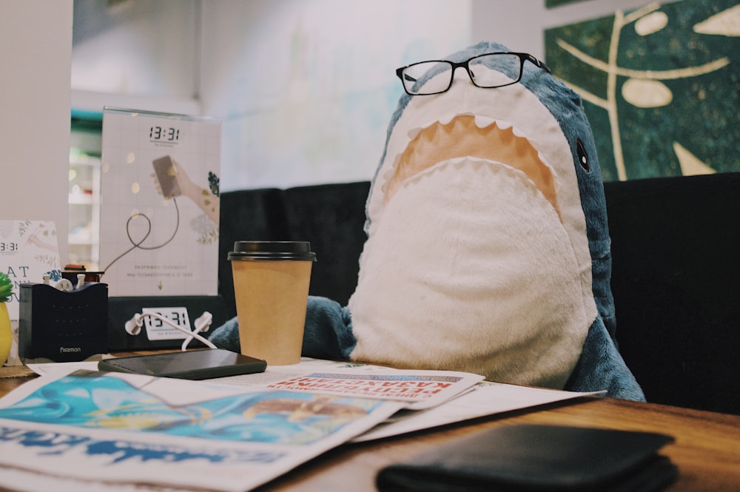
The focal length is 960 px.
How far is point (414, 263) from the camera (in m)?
0.993
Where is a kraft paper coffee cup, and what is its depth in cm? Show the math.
Position in the image: (271, 297)
Opposite edges: (271, 241), (272, 364)
Span in pixels = sqrt((272 - 271)**2 + (364 - 241)**2) = 123 px
True span ~ 12.0 cm
Depth = focal length * true span / span in pixels = 960 * 12.0 / 123 = 93.7 cm
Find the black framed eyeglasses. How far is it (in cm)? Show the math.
Position in the image: (473, 67)
Opposite edges: (399, 78), (544, 64)
Span in pixels = sqrt((544 - 399)**2 + (78 - 64)**2) = 146 px
True span ~ 16.1 cm
Depth = focal length * true span / span in pixels = 960 * 16.1 / 146 = 105.9 cm
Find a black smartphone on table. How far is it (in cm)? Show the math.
Position in the image: (186, 365)
Opposite edges: (98, 365), (266, 363)
Span in pixels = sqrt((266 - 98)**2 + (365 - 363)**2) = 168 px
True span ~ 15.3 cm
Depth = focal length * true span / span in pixels = 960 * 15.3 / 168 = 87.4 cm
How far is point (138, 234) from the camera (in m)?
1.207
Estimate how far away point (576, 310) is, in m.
0.981
